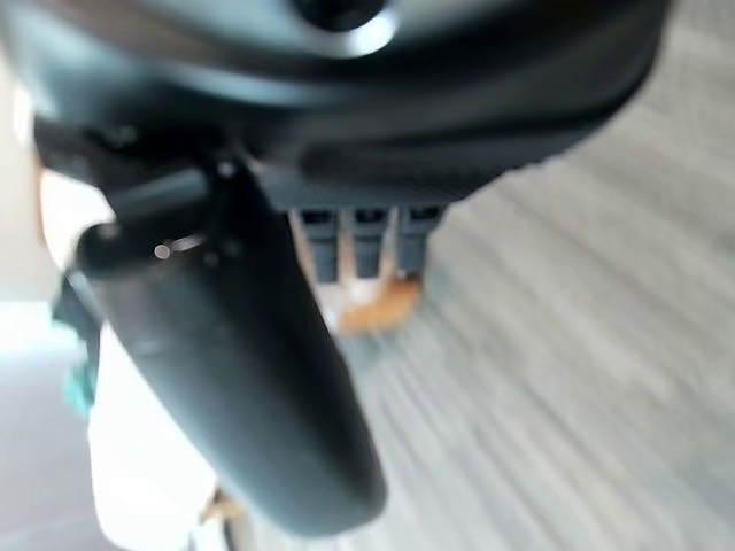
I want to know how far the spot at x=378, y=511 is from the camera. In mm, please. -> 125
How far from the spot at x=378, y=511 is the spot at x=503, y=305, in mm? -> 704
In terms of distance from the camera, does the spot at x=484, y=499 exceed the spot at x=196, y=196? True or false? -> true
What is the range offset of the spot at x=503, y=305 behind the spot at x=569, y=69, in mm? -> 701
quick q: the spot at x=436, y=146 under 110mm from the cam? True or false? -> true
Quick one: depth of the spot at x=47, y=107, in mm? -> 60
